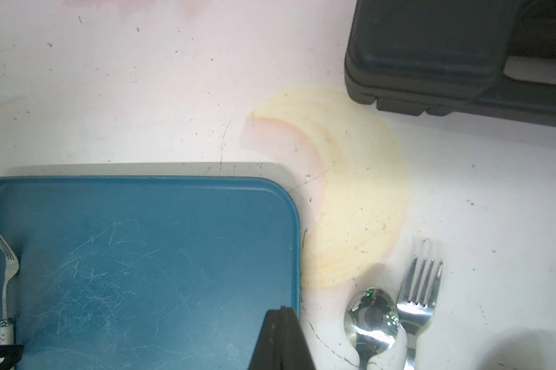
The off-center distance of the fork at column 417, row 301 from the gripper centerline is 4 in to the right.
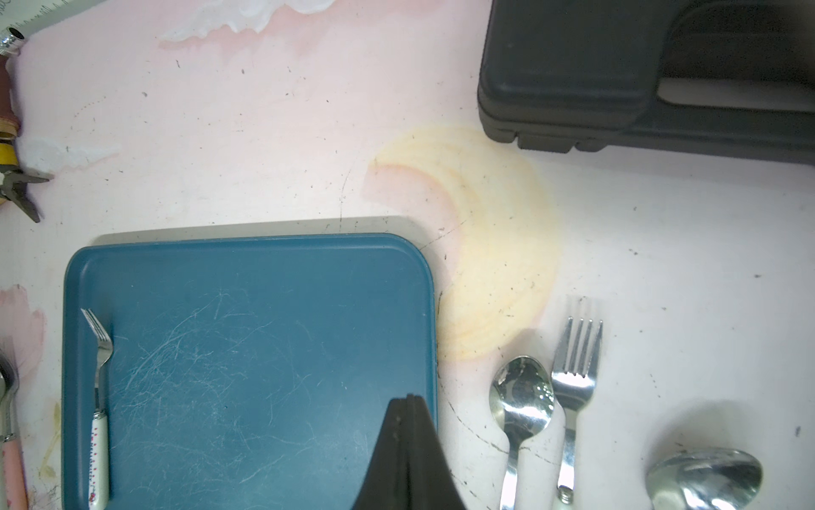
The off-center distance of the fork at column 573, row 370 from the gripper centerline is 4 in to the right.
